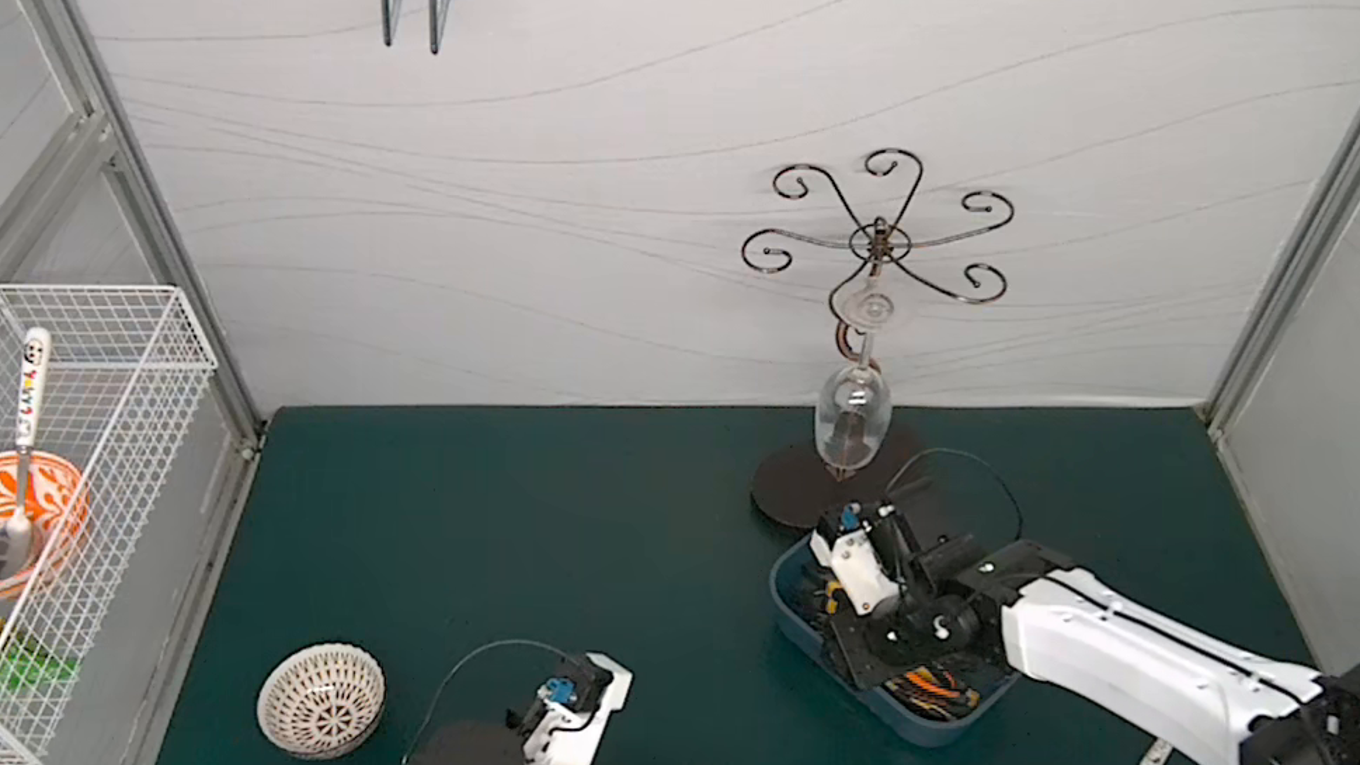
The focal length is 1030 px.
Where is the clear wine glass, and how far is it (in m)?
(854, 410), 0.964 m
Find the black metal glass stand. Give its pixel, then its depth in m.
(796, 493), 1.152 m
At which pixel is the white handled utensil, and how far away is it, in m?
(23, 529), 0.683 m
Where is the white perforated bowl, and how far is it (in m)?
(316, 701), 0.974 m
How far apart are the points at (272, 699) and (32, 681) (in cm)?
34.5
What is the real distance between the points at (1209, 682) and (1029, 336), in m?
0.746
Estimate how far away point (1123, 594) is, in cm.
62.5
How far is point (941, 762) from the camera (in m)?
0.968
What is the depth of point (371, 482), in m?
1.194
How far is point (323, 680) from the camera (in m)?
0.982
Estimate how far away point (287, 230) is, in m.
1.072
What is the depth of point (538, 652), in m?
0.590
